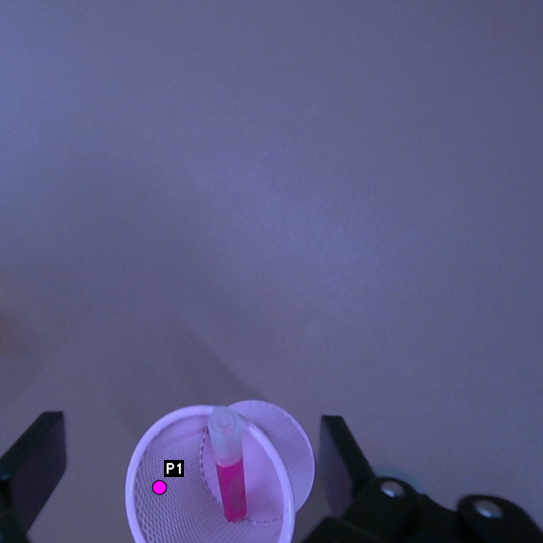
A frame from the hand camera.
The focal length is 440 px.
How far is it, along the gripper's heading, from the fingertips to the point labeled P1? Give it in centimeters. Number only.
8.6
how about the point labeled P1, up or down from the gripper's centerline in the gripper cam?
down
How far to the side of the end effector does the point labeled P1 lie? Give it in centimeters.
left by 2.6
